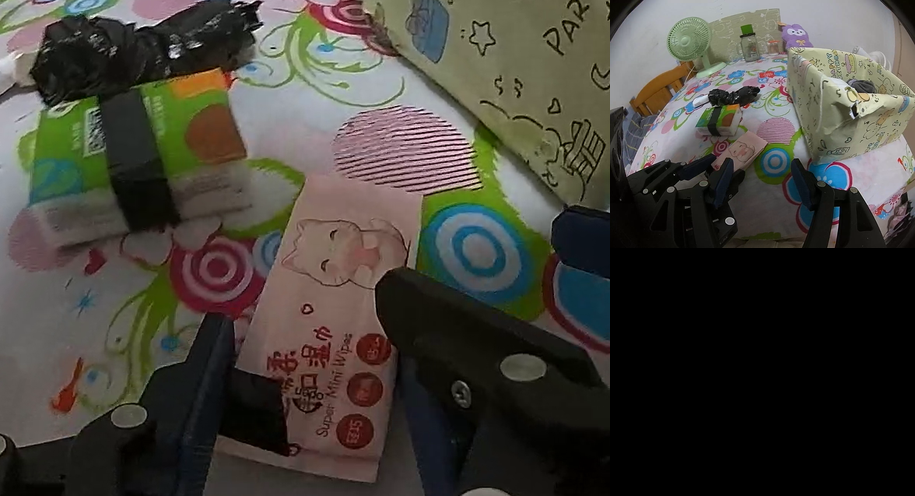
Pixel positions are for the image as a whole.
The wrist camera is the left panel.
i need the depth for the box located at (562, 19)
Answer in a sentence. Looking through the camera, the box located at (562, 19) is about 4.9in away.
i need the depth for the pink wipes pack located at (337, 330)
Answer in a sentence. Looking through the camera, the pink wipes pack located at (337, 330) is about 4.7in away.
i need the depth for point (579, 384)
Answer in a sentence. Looking through the camera, point (579, 384) is about 2.4in away.
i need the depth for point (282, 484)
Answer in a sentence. Looking through the camera, point (282, 484) is about 4.2in away.
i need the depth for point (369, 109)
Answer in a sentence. Looking through the camera, point (369, 109) is about 7.7in away.
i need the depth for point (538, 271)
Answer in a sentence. Looking through the camera, point (538, 271) is about 5.7in away.
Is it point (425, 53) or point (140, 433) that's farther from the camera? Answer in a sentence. Between point (425, 53) and point (140, 433), the greater distance from the camera belongs to point (425, 53).
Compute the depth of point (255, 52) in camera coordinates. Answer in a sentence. The depth of point (255, 52) is 8.8in.
